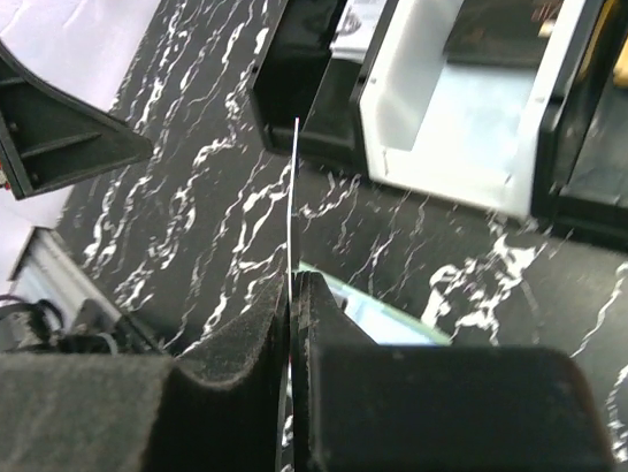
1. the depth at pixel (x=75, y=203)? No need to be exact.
0.66 metres
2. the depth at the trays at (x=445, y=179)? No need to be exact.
0.31 metres
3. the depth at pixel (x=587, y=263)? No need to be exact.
0.28 metres
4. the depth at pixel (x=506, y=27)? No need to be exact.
0.33 metres
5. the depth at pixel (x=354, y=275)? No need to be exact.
0.38 metres
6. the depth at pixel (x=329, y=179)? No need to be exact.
0.41 metres
